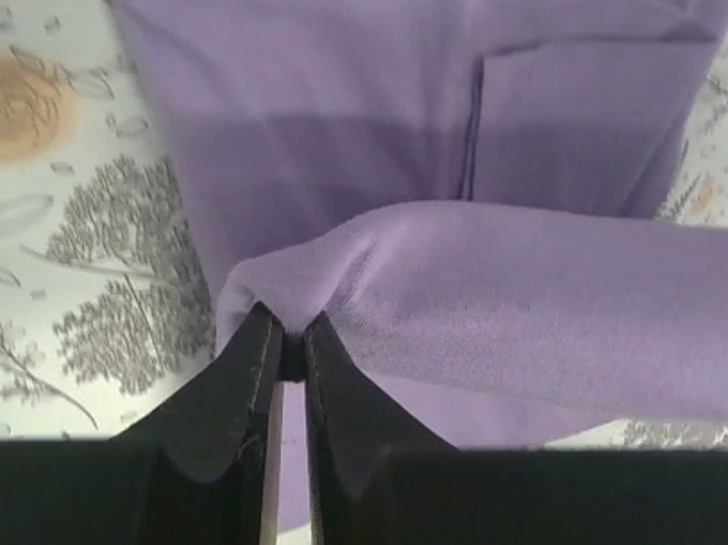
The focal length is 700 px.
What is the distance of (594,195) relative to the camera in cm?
26.6

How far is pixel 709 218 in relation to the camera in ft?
1.223

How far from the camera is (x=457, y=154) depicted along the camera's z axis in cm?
22.6

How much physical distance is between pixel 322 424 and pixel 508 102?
0.546ft

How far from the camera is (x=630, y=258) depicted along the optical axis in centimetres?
16.7

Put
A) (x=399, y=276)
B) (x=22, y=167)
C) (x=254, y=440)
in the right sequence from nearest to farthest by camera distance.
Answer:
(x=254, y=440) < (x=399, y=276) < (x=22, y=167)

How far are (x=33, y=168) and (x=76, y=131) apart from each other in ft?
0.051

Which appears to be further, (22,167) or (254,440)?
(22,167)

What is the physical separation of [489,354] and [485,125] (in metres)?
0.090

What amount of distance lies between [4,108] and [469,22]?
0.132 metres

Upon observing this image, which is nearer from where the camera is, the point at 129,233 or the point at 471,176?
the point at 129,233

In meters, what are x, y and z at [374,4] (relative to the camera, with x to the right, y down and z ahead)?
(0.003, -0.074, 0.191)

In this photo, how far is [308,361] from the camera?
110 millimetres

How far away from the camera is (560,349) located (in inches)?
6.49

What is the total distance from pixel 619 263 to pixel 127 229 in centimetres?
13.5

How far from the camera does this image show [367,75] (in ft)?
0.653

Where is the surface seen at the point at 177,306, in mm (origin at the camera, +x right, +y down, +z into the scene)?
(-62, 11, 230)

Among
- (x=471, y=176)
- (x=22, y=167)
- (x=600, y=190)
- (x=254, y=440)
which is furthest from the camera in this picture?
(x=600, y=190)

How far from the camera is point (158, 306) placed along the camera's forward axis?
226mm

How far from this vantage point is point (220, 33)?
0.565 feet

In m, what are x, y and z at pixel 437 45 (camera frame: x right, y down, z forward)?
(0.021, -0.067, 0.206)

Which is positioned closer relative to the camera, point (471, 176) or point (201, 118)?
point (201, 118)

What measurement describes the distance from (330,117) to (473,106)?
5.0 cm
